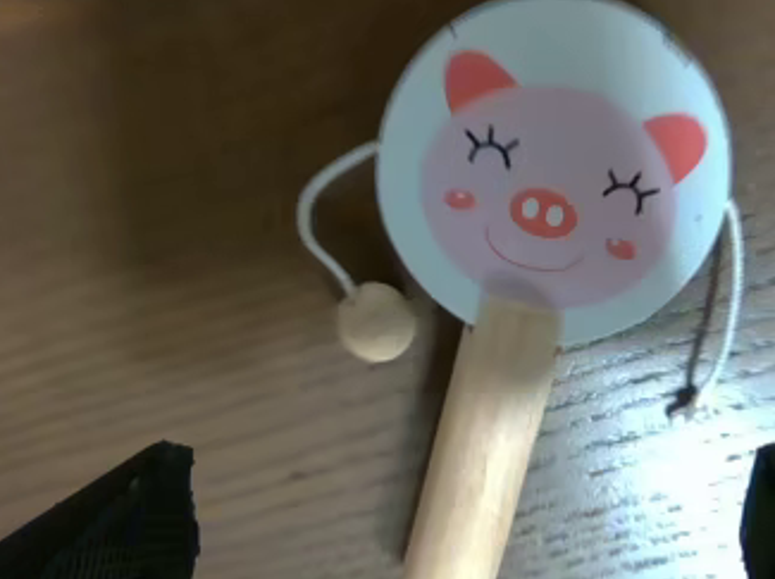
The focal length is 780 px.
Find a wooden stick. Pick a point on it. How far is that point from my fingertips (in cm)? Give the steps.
Where the fingertips would meet: pixel (451, 487), depth ≈ 9.5 cm
Wooden stick: pixel (506, 356), depth ≈ 11.5 cm
Ahead = object depth - fingertip depth = 11.5 - 9.5 = 2.0 cm
Right of the fingertips ≈ 0.8 cm
Down from the fingertips ≈ -1.3 cm
Total distance = √(ahead² + right² + down²) = √(2.0² + 0.8² + (-1.3)²) = 2.5 cm
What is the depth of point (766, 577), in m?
0.09
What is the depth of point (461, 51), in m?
0.11
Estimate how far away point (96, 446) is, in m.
0.14
